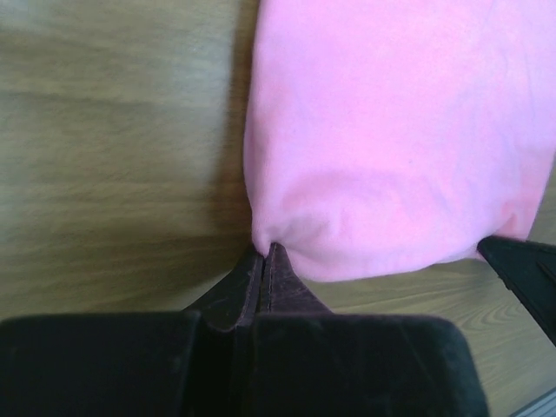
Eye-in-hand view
What's the range from the camera to pixel 212,243? ~14.0 cm
What's the range from the camera to pixel 309,371? ~3.1 cm
What's the range from the camera to pixel 469,77? ~17.5 cm
What's the range from the camera to pixel 306,108? ~13.4 cm
What's the range from the camera to pixel 62,16? ~9.3 cm
What's the range from the camera to pixel 395,309? ~22.4 cm
